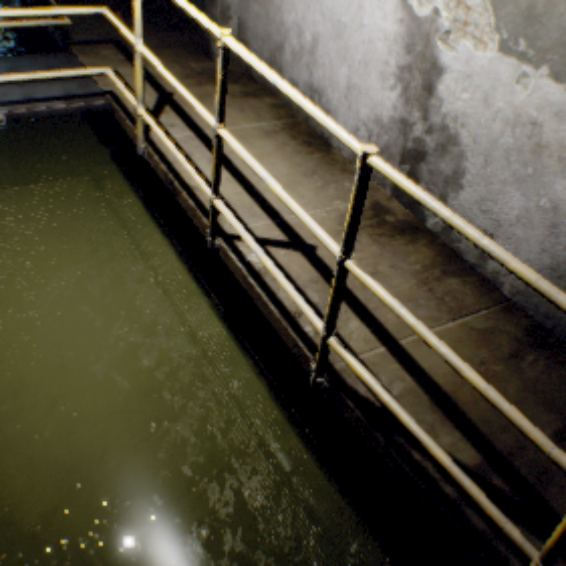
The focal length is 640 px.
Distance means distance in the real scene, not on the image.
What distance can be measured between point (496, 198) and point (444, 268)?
1.79 feet

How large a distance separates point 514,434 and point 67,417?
104 inches

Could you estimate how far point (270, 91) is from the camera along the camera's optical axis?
5.78 meters

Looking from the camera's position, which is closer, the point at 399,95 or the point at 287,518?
the point at 287,518

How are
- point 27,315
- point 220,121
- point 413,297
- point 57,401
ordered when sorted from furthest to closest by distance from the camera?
1. point 27,315
2. point 57,401
3. point 413,297
4. point 220,121

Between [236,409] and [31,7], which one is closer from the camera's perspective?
[236,409]

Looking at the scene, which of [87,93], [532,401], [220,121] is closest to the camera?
[532,401]

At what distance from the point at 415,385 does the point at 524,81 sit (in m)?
1.72

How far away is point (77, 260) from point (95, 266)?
163 millimetres

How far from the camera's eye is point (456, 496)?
2.76m

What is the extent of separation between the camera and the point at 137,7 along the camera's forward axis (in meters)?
4.18

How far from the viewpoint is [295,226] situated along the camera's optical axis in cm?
419

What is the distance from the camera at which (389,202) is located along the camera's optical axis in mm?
4563

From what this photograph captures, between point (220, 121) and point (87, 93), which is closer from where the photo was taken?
point (220, 121)

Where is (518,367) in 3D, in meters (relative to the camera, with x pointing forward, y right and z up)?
(3.42, 1.27, -0.45)

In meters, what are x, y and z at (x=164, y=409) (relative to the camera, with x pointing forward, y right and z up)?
(4.18, -0.75, -0.81)

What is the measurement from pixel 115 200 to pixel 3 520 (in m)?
2.96

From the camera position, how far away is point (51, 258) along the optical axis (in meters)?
5.19

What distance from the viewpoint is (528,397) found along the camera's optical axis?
3.26 meters

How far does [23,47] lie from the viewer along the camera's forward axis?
25.8 feet

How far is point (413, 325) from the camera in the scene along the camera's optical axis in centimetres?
248

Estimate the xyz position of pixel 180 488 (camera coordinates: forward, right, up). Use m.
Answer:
(3.76, -0.59, -1.18)

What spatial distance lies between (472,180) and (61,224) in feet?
11.4
